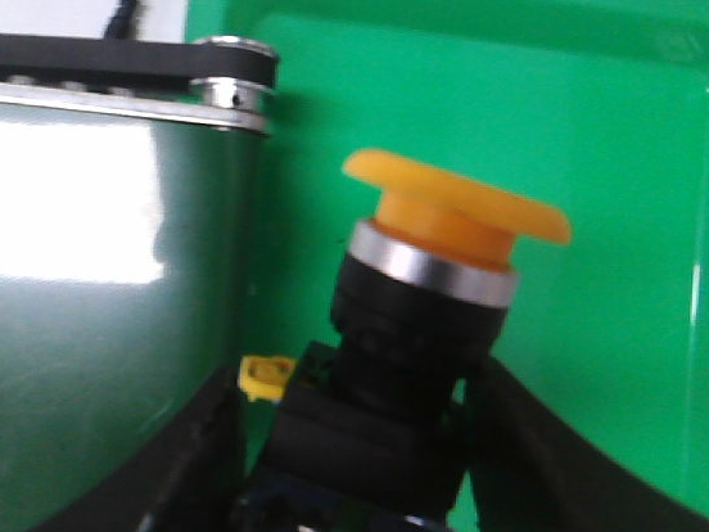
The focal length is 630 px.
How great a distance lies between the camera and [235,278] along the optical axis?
0.636 feet

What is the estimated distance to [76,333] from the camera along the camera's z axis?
182mm

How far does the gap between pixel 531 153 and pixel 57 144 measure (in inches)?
7.63

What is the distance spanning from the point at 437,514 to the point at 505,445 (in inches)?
0.59

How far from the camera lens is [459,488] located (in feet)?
0.247

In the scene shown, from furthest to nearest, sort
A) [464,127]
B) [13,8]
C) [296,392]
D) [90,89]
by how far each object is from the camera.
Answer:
[464,127] → [13,8] → [90,89] → [296,392]

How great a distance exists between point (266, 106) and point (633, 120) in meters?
0.184

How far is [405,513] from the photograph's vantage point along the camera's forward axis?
98mm

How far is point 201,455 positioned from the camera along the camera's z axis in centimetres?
9.0

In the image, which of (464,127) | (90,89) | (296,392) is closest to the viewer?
(296,392)

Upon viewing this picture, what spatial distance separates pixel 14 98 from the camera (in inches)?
6.89

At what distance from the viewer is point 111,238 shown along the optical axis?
0.182 m

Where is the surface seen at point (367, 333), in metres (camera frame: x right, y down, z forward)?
(0.002, 0.011, 0.101)

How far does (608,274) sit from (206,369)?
191mm

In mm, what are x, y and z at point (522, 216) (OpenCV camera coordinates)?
(26, -8, 100)

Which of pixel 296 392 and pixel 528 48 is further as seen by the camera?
pixel 528 48

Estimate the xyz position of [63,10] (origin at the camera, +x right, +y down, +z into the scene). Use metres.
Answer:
(-0.111, -0.097, 0.239)

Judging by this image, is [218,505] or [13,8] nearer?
[218,505]

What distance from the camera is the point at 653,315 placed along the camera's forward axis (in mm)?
297

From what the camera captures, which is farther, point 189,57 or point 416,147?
point 416,147

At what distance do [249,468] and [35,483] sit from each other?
0.131 m

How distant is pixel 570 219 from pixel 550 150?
3.2 cm

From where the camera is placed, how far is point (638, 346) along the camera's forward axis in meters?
0.296
